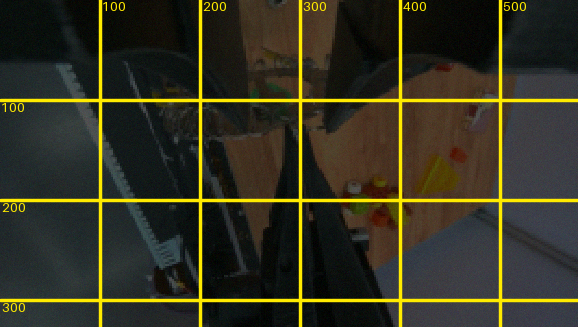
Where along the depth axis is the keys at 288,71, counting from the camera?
17.6 centimeters or so.
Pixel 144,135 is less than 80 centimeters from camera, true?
yes
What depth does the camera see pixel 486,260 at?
Depth: 76.7 centimeters.
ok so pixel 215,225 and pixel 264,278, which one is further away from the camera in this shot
The more distant is pixel 215,225.
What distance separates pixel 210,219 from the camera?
Somewhere near 46.2 centimeters.
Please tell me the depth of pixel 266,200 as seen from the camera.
I'd say 50.6 centimeters.
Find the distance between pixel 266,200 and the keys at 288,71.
Looks like 35.4 centimeters.
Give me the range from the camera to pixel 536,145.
Its depth is about 70.5 centimeters.
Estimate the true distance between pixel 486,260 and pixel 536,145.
My estimate is 31.7 centimeters.
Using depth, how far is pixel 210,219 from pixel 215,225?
Roughly 1.4 centimeters in a straight line.
